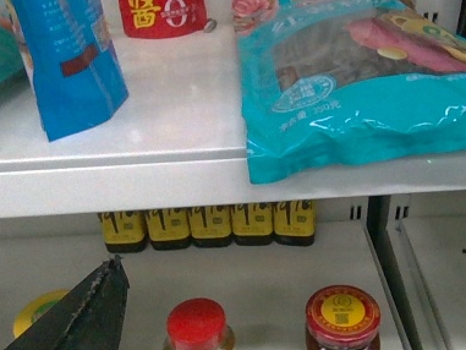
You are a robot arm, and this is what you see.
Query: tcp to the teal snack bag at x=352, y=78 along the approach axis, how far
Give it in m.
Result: Around 0.225 m.
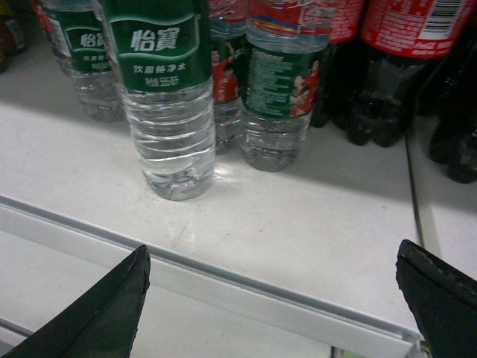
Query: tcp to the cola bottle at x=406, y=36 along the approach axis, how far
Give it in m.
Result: Around 0.187 m.
